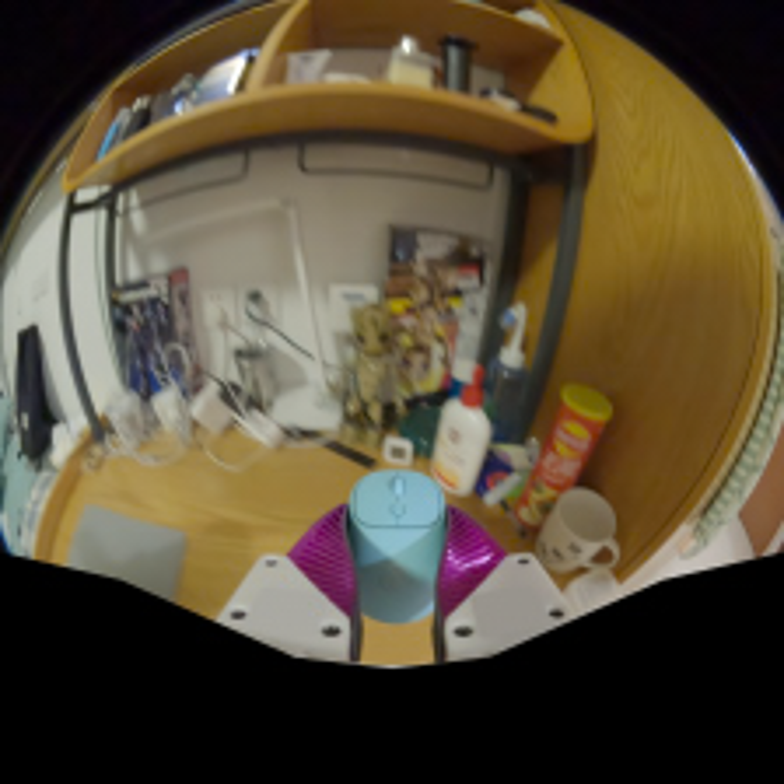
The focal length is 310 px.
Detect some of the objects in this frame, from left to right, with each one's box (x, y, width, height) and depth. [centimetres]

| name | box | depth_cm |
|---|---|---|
| white power adapter | [150, 385, 39, 56] | 48.9 |
| white power adapter | [189, 382, 45, 52] | 48.6 |
| white power adapter | [234, 410, 53, 38] | 49.9 |
| white desk lamp | [270, 200, 73, 230] | 58.9 |
| gold figurine | [343, 304, 63, 140] | 52.6 |
| white bottle with red cap | [430, 364, 64, 133] | 39.3 |
| clear spray bottle | [486, 304, 42, 140] | 48.6 |
| red chip canister | [514, 385, 98, 147] | 29.0 |
| white mug | [536, 486, 84, 88] | 34.3 |

